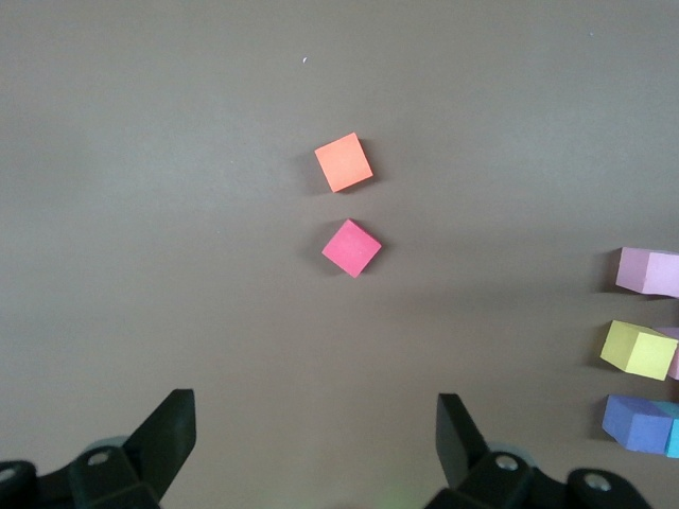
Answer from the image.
[request] Measuring how far the yellow block at (x=634, y=349) is from the pink block at (x=352, y=248), with the tape's end hooked on the pink block at (x=352, y=248), which way does the tape run across the photo: left or right?
[reply] right
[request] Suppose a toy car drives from the yellow block at (x=634, y=349) straight to the photo's right side. Does it have to cross the middle of the photo?
[reply] no
[request] With y measured downward from the top of the image, whose center has the lower y number, the purple cube at (x=640, y=426) or the yellow block at (x=634, y=349)?
[reply] the yellow block
[request] If this photo were printed on thin paper and viewed through the back against a light, would the pink block at (x=352, y=248) appear to the left or right of the purple cube at (x=640, y=426)?
[reply] right
[request] If the photo is revealed on screen with a downward wipe, which of the purple cube at (x=640, y=426) or the pink block at (x=352, y=248) shows up first?
[reply] the pink block
[request] Ignoring the half of the frame that the purple cube at (x=640, y=426) is missing from, which half remains to look at, right or left?
[reply] right
